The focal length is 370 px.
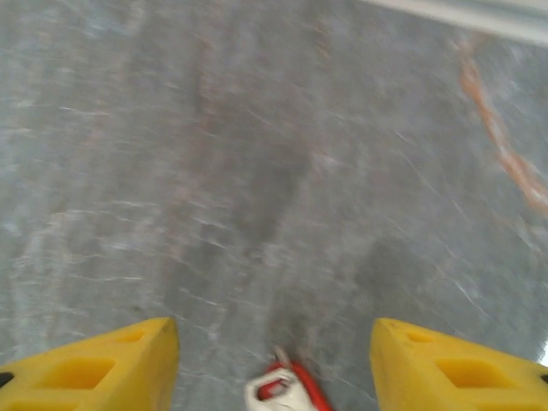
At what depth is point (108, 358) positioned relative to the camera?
0.231ft

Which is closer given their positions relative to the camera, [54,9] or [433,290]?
[433,290]

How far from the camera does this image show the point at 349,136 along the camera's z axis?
153 mm

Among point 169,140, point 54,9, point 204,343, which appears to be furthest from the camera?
point 54,9

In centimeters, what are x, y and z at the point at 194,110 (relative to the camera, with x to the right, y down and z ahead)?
(-3.8, -4.6, 17.6)

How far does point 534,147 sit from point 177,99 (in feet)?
0.504

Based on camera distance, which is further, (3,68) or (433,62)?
(3,68)

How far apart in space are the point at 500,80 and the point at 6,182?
9.82 inches

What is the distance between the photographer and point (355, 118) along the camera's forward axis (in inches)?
6.04

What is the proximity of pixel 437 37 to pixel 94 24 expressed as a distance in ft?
0.595

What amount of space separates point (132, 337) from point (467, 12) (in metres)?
0.169

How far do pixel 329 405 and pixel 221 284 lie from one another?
6.3cm

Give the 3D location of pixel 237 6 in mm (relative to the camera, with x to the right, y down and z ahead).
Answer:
(-18, -99, 179)

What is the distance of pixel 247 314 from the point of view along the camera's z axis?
153mm

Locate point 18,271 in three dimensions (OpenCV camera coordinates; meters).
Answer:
(-0.134, 0.035, 0.191)

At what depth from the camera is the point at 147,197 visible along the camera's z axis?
0.577 feet

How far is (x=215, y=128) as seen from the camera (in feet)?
0.562

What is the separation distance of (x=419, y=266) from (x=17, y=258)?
0.199 meters

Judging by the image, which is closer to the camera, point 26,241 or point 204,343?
point 204,343

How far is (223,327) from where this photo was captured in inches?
6.12

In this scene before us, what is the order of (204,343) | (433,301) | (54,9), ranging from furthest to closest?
(54,9) > (204,343) > (433,301)

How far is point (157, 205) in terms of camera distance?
174mm

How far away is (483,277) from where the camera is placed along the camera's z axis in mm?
131
